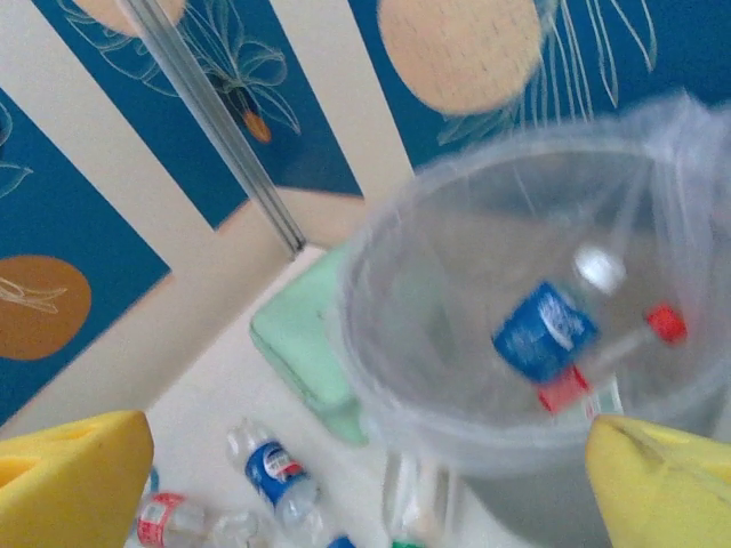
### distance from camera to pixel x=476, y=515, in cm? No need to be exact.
45 cm

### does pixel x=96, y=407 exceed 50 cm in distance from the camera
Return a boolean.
true

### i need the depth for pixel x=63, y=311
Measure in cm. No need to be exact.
70 cm

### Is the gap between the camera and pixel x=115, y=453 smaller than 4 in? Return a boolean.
true

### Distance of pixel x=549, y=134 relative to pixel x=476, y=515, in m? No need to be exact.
0.37 m

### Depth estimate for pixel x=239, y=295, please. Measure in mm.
929 mm

